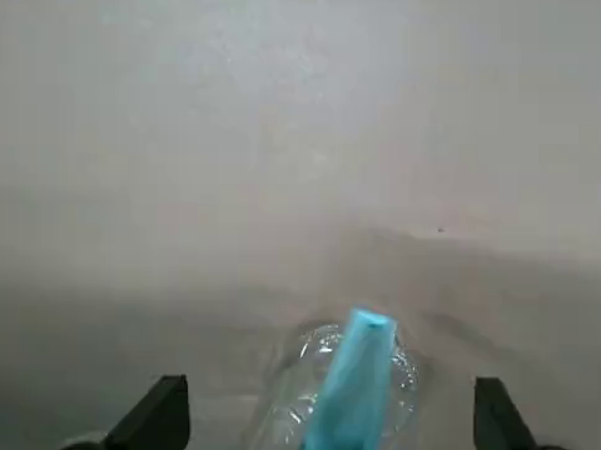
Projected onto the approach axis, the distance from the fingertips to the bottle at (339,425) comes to six centimetres.
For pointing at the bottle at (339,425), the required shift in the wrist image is down.
